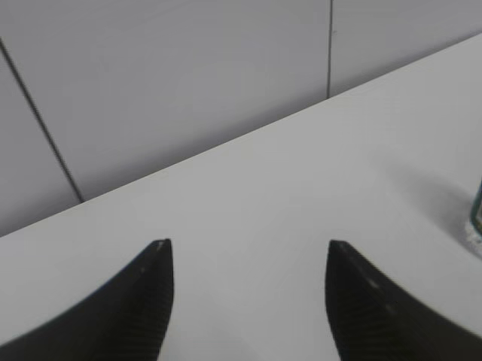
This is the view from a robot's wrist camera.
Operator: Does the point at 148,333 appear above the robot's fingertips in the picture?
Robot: No.
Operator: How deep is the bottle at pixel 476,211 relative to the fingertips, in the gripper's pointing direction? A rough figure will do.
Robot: Close to 19 centimetres.
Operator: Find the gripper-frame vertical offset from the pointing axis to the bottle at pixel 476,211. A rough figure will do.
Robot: The gripper should go 8 centimetres down.
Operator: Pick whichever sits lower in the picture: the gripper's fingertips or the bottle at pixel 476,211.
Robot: In the picture, the gripper's fingertips appear lower than the bottle at pixel 476,211.
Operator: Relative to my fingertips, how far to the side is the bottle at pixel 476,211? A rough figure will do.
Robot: For the bottle at pixel 476,211: 20 centimetres right.
